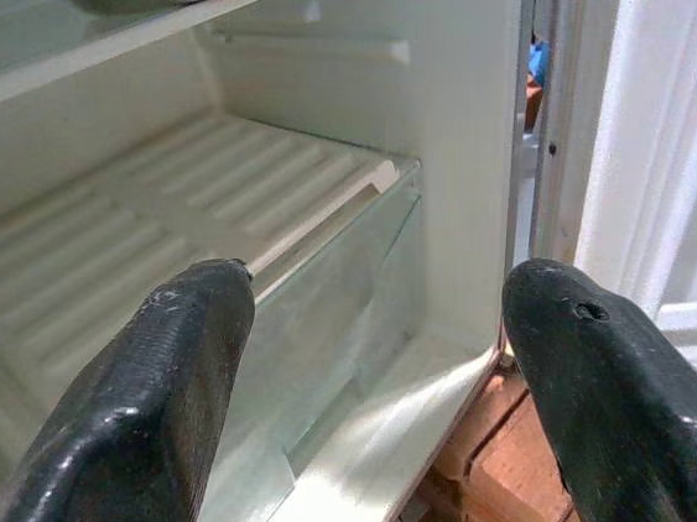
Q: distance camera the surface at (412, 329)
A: approx. 566 mm
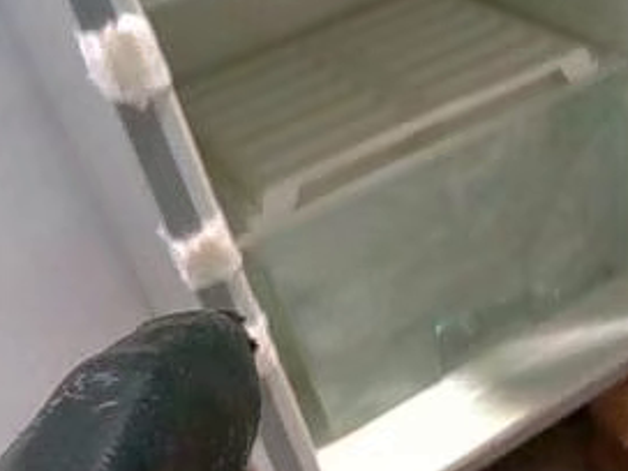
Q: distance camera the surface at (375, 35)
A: approx. 889 mm
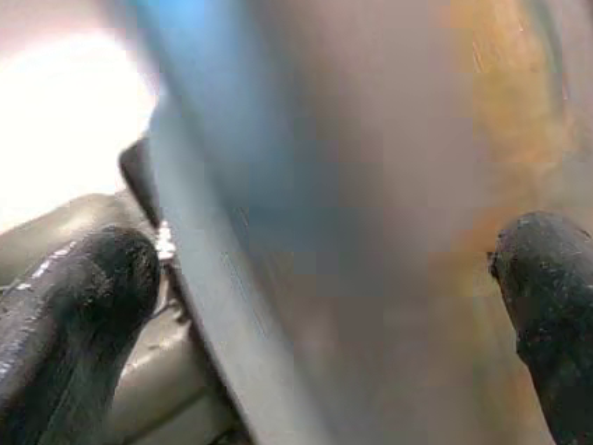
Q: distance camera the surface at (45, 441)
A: approx. 67 mm
